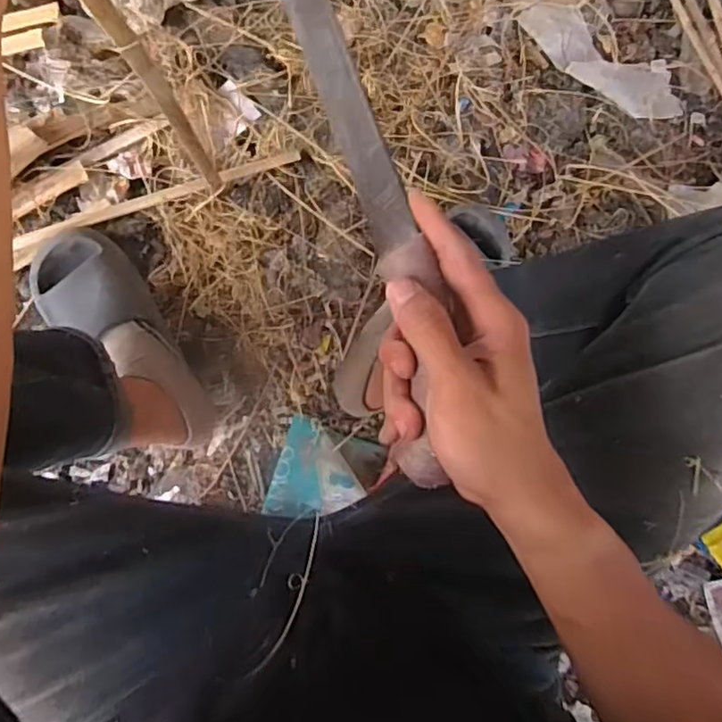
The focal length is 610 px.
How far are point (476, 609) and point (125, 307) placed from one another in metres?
0.502

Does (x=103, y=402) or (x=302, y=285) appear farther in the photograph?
(x=302, y=285)

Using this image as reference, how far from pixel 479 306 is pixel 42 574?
12.13 inches

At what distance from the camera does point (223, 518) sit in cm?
46.5

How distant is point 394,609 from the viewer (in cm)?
46.9

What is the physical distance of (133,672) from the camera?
440 millimetres

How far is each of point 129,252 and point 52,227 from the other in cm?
10.0

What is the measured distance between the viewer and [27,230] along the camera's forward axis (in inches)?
29.31

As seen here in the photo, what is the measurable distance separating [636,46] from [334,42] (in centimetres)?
73.5

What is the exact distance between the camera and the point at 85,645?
1.380 feet

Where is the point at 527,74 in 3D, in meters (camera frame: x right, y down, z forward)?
(0.251, -0.433, 0.854)

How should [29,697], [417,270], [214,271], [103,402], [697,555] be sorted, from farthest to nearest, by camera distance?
[697,555]
[214,271]
[103,402]
[29,697]
[417,270]

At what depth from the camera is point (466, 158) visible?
80.5 centimetres

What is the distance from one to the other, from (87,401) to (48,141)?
0.367 metres

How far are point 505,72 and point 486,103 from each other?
6.9cm

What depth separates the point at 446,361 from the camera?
0.301 meters

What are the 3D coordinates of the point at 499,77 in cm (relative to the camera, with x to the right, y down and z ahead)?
(20.7, -42.5, 84.7)

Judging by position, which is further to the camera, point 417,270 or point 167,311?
point 167,311

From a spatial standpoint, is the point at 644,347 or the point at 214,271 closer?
the point at 644,347

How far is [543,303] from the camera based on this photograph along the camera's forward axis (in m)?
0.557

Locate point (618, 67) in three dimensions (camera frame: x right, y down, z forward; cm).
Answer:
(39.2, -44.8, 86.5)

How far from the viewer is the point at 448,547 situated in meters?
0.478

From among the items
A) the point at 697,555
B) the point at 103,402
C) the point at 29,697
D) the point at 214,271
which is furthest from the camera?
the point at 697,555
